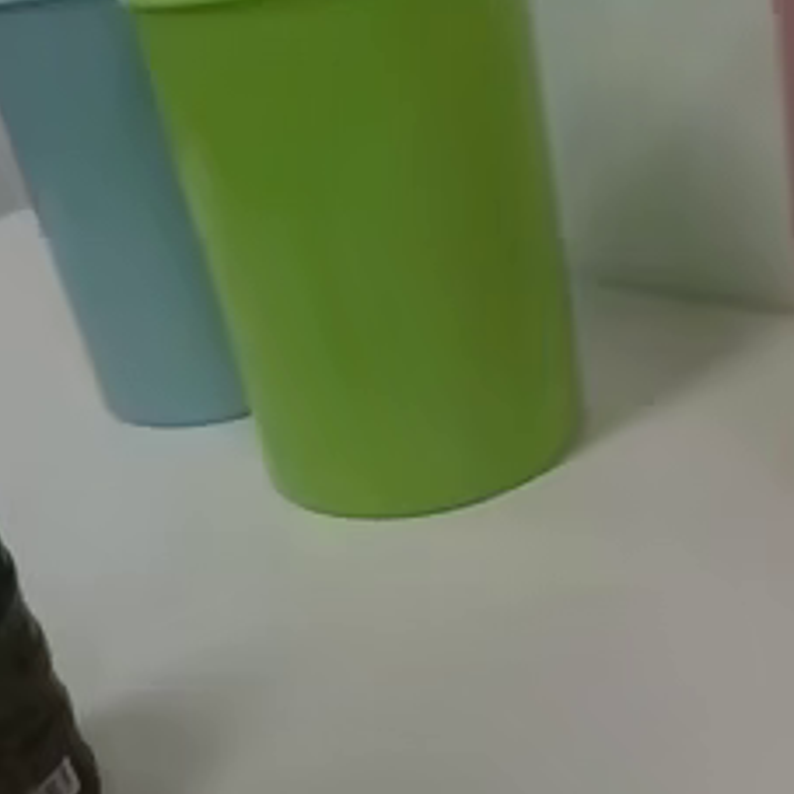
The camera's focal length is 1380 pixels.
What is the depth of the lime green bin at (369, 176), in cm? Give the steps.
Physical size ≈ 14.1 cm
Edges: (209, 245), (551, 190)
Apparent size = sqrt((551 - 209)^2 + (245 - 190)^2) = 346 px
Depth = focal length * physical size / apparent size = 1380 * 14.1 / 346 = 56.2 cm
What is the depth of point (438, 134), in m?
0.514
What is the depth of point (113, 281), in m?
0.679
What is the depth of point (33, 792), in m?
0.417
